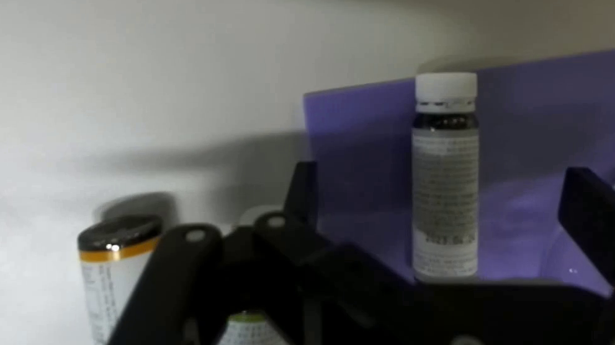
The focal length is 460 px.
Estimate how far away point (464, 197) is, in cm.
16.5
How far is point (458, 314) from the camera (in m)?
0.08
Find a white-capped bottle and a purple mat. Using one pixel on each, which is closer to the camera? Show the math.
White-capped bottle: pixel (445, 171), depth ≈ 16.3 cm
Purple mat: pixel (529, 83), depth ≈ 19.5 cm
Compare the depths: 16.3 < 19.5
Closer: white-capped bottle
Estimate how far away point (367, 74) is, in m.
0.17
